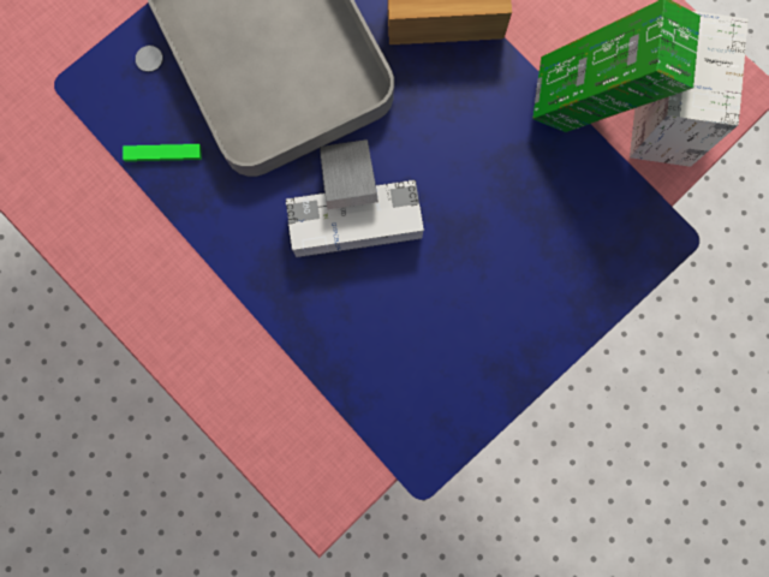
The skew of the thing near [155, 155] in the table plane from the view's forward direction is 90 degrees.
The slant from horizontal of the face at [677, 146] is 90 degrees.
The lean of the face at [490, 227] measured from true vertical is 90 degrees.
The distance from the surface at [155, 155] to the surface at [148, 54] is 9.7 cm.
